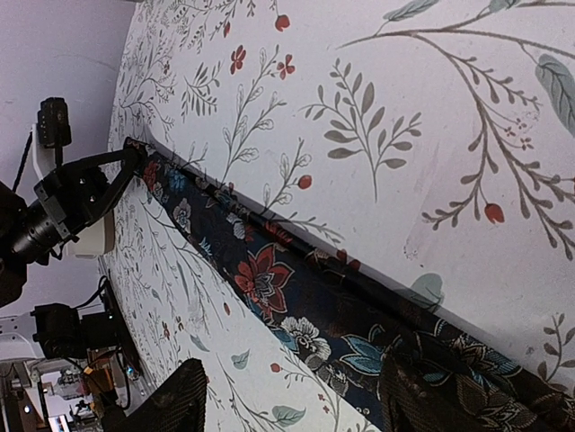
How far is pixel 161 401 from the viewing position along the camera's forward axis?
6.3 cm

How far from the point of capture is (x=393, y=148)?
0.316 ft

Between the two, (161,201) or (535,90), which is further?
(161,201)

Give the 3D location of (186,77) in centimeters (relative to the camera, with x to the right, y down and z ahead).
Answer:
(-7.9, -10.5, 21.2)

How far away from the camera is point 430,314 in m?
0.09

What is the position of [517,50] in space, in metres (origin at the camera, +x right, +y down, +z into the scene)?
(0.065, -0.046, 0.062)

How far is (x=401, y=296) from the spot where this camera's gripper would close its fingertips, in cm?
4.4

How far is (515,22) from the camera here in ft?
0.20

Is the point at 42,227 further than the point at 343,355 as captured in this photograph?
Yes

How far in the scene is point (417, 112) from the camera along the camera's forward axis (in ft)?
0.29

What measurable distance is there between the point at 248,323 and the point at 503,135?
0.15 meters

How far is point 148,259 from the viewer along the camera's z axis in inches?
11.53

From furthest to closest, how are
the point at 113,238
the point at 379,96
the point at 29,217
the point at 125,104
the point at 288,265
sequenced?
1. the point at 113,238
2. the point at 125,104
3. the point at 29,217
4. the point at 288,265
5. the point at 379,96

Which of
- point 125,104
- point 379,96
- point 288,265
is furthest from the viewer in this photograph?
point 125,104

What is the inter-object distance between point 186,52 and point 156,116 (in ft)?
0.24

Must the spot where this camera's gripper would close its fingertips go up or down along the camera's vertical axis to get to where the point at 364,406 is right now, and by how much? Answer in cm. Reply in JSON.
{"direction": "down", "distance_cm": 1.9}

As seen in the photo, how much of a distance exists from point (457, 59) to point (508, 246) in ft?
0.19

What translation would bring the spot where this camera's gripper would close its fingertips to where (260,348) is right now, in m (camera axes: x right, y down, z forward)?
(-0.017, 0.021, 0.062)

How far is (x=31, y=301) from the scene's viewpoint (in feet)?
1.70

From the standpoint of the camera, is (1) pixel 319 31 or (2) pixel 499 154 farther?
(1) pixel 319 31

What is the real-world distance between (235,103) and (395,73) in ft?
0.32

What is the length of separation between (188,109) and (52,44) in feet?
1.41

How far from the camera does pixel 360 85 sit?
0.340 ft

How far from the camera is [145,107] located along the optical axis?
290 mm

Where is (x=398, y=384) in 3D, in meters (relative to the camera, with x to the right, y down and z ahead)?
(0.032, 0.050, 0.076)

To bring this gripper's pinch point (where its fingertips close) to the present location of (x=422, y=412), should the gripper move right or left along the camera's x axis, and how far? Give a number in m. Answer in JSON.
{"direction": "right", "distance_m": 0.031}

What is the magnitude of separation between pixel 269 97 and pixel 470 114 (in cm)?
9.4
